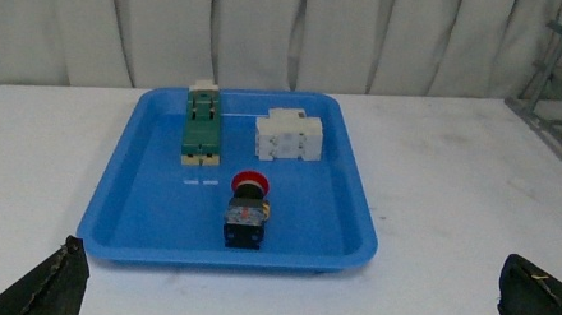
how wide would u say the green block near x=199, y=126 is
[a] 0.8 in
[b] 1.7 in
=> b
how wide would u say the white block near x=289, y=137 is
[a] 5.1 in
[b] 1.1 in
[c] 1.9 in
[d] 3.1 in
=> d
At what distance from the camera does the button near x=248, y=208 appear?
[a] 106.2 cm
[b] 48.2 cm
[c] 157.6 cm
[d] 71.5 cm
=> b
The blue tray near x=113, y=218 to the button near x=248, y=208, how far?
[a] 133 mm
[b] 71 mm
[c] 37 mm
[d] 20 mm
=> a
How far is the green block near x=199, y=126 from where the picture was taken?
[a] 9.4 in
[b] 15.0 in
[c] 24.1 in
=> c
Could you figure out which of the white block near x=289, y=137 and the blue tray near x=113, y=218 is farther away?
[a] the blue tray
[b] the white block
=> b
